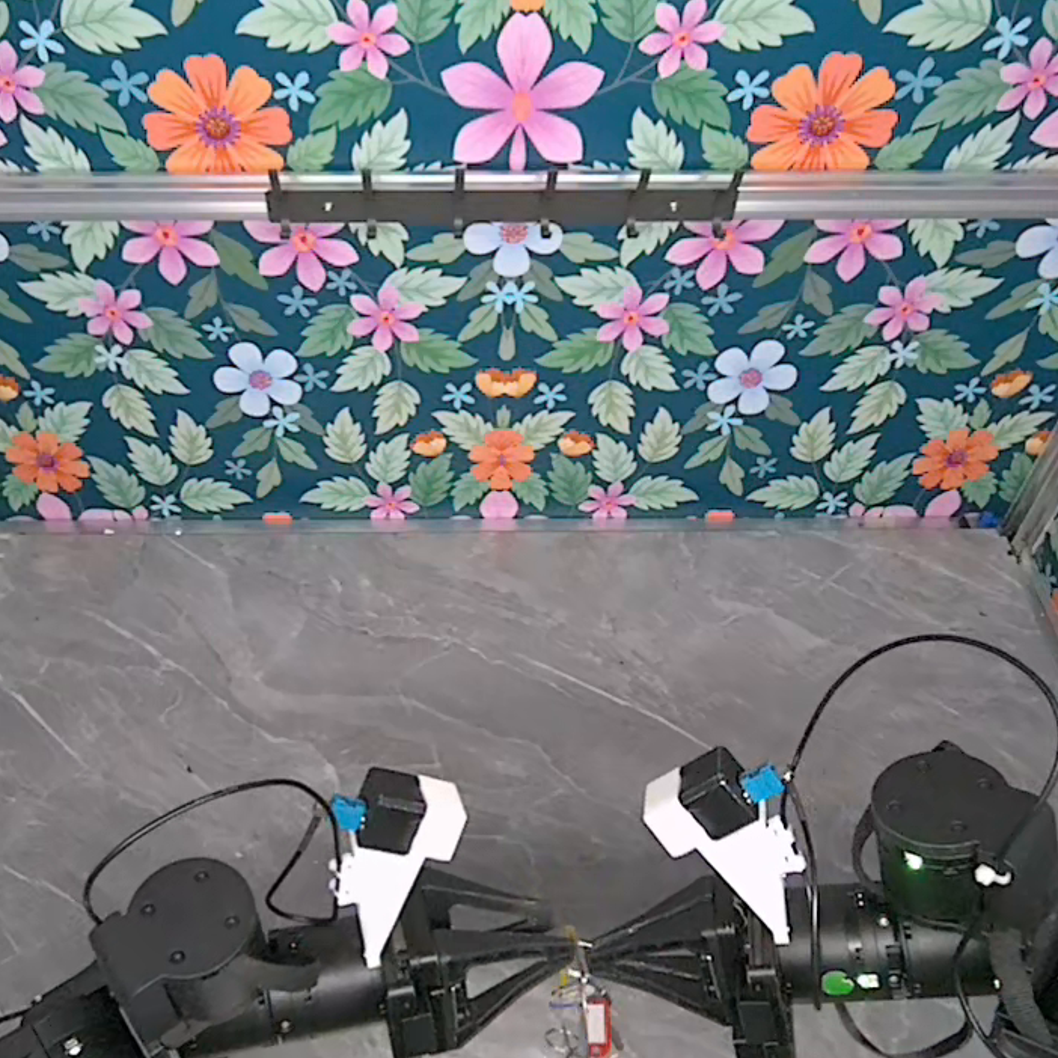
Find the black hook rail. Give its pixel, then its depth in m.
(553, 204), 0.933 m
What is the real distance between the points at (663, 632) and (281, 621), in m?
0.40
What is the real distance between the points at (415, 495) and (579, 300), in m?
0.29
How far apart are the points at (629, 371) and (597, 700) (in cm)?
33.6
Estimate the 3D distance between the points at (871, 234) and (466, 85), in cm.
39.7
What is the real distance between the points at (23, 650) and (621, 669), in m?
0.61
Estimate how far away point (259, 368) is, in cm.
111.0
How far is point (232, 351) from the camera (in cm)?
109.7
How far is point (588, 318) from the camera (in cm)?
107.0
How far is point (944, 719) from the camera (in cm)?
107.6
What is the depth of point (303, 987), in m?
0.54
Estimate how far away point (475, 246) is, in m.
1.01
